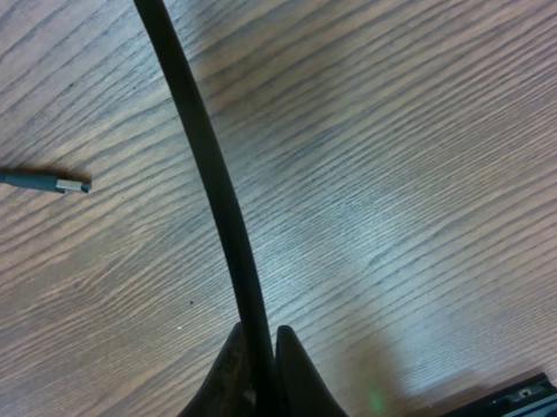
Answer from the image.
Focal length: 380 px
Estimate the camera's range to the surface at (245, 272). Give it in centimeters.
7.6 cm
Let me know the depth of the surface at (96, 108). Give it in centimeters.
19.0 cm
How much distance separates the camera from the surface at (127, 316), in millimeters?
255 mm
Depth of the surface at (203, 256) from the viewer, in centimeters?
23.8 cm
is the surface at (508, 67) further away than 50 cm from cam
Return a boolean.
false
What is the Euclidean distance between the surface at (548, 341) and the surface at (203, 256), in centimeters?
29.1 cm
